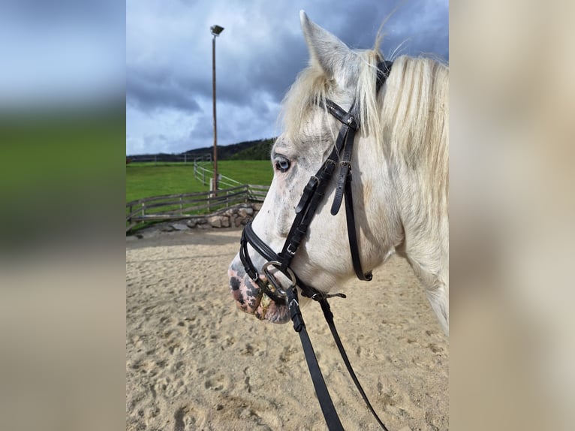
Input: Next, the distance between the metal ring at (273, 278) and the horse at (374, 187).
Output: 28.8 cm.
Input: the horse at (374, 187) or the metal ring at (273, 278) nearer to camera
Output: The horse.
